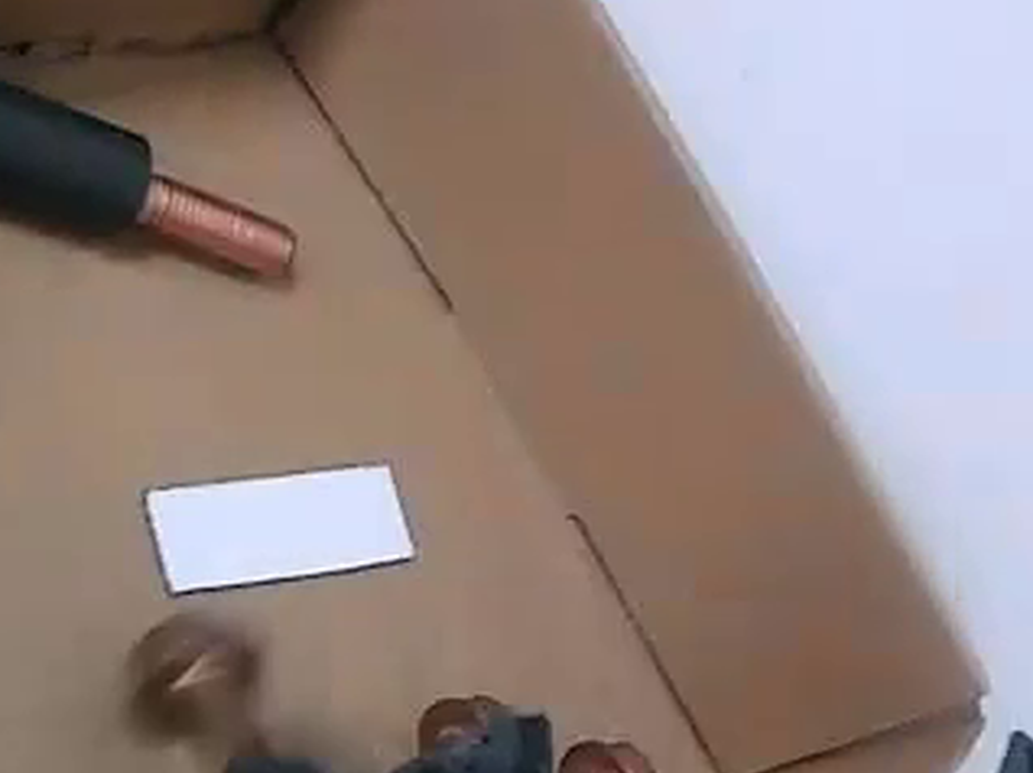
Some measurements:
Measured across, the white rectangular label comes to 1.9 cm.
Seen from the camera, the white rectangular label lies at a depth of 25.0 cm.
